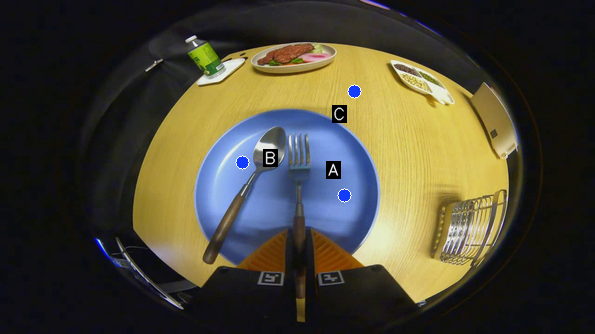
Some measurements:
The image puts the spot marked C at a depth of 211 mm.
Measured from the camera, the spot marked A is 154 mm away.
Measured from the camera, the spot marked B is 181 mm away.
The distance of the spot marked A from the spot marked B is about 129 mm.
